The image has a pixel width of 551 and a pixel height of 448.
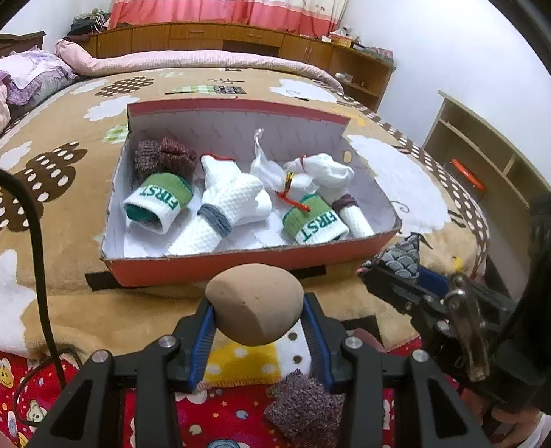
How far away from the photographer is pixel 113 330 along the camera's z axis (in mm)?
134

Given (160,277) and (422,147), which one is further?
(422,147)

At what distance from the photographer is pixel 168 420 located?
0.04 m

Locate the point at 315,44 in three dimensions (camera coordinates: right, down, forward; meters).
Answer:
(0.442, -1.837, 1.816)

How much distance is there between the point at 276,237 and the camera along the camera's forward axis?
0.762 feet

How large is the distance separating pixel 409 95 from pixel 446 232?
1.80m

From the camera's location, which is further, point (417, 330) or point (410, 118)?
point (410, 118)

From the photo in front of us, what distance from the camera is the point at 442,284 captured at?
0.14 meters

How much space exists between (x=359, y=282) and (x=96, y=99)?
32.56 inches

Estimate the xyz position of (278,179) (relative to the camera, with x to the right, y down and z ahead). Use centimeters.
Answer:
(0.4, -4.7, 24.5)

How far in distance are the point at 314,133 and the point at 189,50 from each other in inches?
88.68

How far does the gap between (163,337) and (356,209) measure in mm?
235

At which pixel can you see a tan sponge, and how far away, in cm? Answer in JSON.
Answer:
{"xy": [255, 309], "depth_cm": 8.8}

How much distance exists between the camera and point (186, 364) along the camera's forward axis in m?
0.06

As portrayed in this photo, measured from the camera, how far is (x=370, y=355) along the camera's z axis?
0.06 m

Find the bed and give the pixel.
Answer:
[59, 176]

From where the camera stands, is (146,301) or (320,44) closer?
(146,301)

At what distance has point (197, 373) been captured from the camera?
62mm

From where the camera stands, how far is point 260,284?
0.09m

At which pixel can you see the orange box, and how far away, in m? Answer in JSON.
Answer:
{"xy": [252, 257], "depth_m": 0.167}
